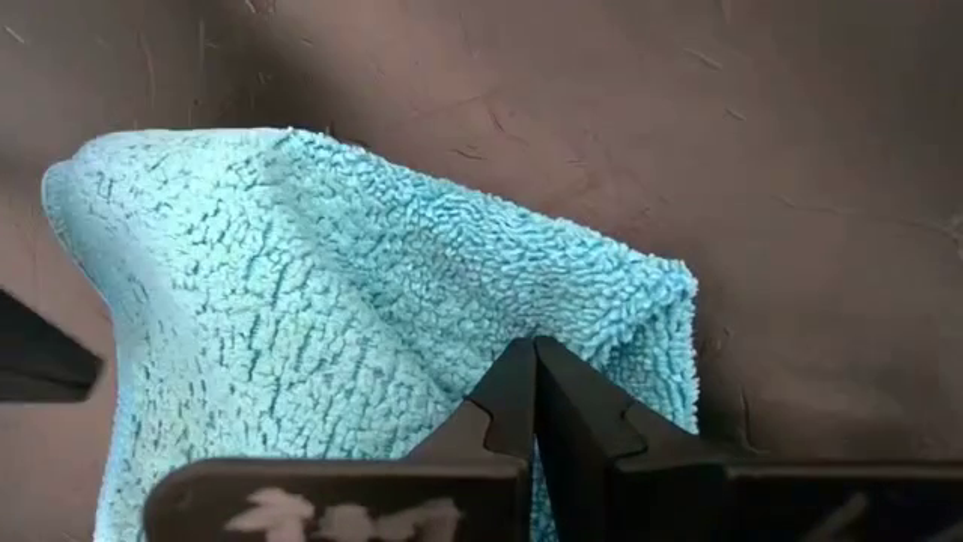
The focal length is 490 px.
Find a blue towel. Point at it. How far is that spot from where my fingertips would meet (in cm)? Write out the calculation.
Where the fingertips would meet: pixel (530, 356), depth ≈ 10.9 cm
Blue towel: pixel (322, 283), depth ≈ 11.2 cm
Forward = object depth - fingertip depth = 11.2 - 10.9 = 0.3 cm
Right of the fingertips ≈ -4.7 cm
Down from the fingertips ≈ -1.6 cm
Total distance = sqrt(forward^2 + right^2 + down^2) = sqrt(0.3^2 + (-4.7)^2 + (-1.6)^2) = 5.0 cm
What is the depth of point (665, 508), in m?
0.045
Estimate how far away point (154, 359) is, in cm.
11.4
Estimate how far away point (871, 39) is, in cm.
9.8
